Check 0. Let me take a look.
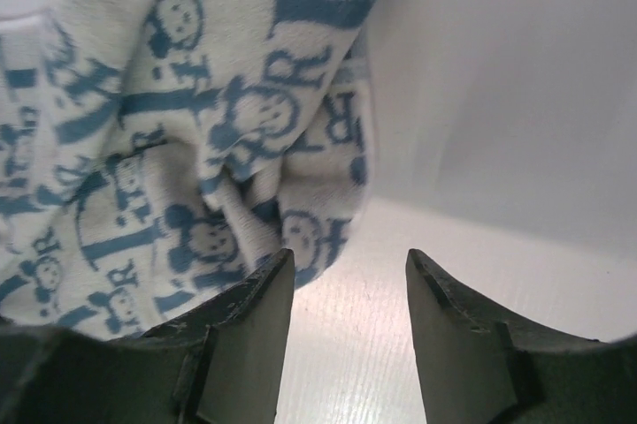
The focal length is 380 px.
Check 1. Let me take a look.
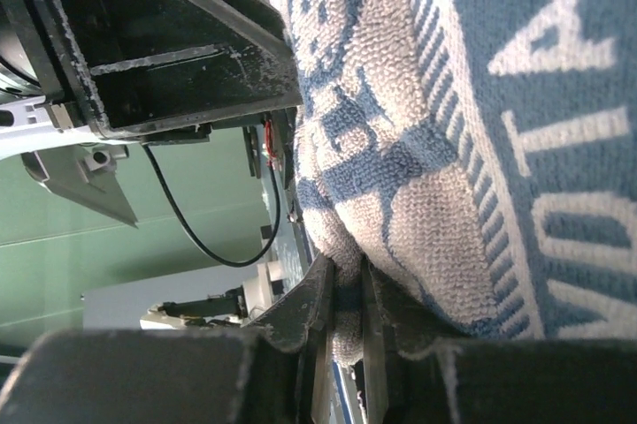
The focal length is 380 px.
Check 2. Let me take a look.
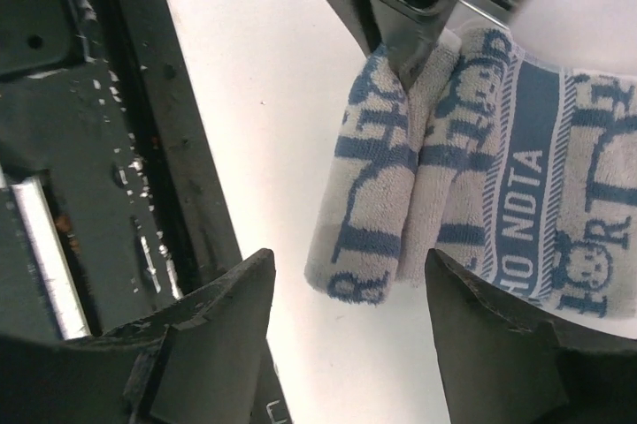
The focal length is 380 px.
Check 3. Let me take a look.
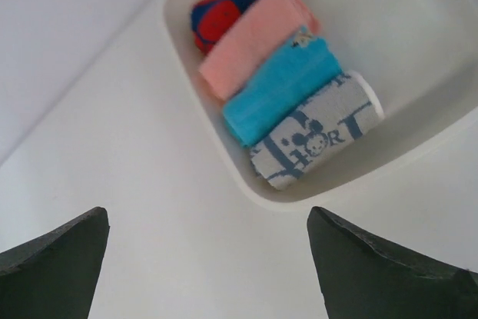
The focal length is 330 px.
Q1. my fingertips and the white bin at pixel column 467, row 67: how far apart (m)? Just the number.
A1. 0.308

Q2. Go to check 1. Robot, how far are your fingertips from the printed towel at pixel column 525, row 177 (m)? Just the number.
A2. 0.091

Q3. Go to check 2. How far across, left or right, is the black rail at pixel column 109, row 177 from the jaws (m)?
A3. left: 0.118

